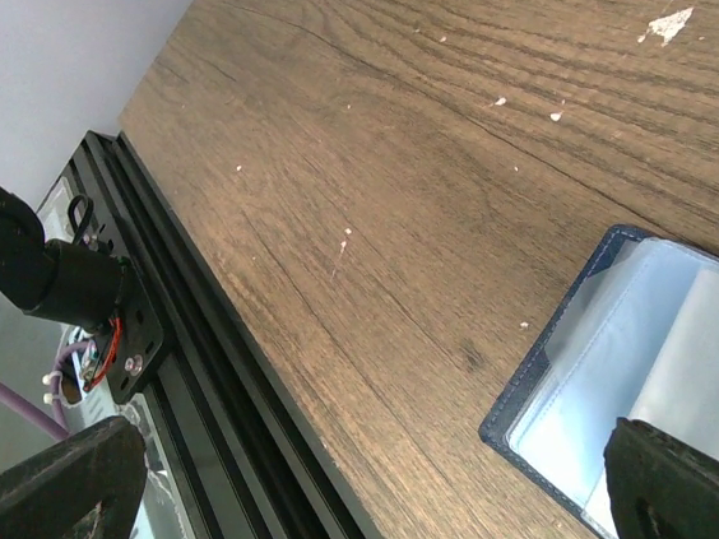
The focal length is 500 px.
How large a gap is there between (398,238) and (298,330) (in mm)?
81

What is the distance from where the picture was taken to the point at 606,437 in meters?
0.170

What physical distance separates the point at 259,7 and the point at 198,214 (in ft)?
0.675

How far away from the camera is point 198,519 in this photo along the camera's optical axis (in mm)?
293

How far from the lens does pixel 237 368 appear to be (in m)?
0.321

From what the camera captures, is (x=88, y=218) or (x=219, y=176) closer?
(x=219, y=176)

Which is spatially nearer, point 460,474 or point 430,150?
point 460,474

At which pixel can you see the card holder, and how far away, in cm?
(638, 345), 17.1 cm

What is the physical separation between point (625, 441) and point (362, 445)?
0.566 feet

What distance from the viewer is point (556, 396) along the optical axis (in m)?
0.183

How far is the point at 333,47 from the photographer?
362mm

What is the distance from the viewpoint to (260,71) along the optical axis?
414mm

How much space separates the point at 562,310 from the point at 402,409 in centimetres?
8.9

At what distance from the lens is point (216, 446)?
304 millimetres

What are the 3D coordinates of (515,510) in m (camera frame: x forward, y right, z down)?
(0.192, 0.061, 0.094)

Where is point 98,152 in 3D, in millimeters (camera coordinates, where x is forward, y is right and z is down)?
(584, -306, -138)

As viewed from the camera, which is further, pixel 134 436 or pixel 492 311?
pixel 492 311

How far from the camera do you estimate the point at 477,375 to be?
219 mm
